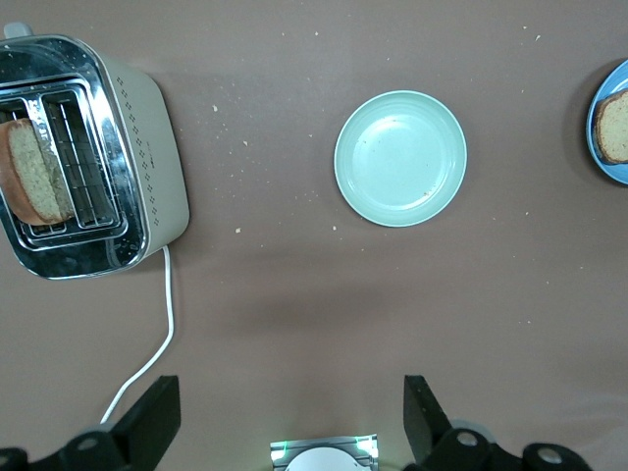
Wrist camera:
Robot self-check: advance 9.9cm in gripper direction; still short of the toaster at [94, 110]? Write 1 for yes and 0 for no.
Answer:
1
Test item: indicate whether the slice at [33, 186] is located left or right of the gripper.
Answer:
left
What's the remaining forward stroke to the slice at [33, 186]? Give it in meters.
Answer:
0.206m
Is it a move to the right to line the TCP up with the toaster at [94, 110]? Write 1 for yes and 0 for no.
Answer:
0
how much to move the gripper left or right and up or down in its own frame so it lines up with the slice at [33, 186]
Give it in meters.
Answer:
left 0.262m, up 0.095m
